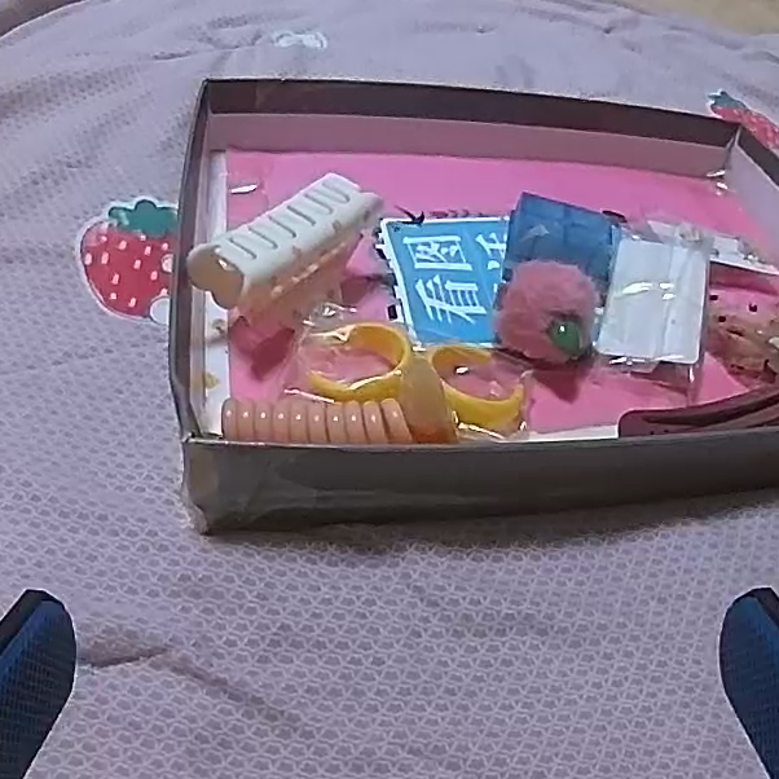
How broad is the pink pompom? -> 0.035 metres
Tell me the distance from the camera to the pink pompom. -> 0.272 metres
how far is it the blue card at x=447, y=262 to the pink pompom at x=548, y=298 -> 0.067 metres
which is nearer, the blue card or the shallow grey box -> The shallow grey box
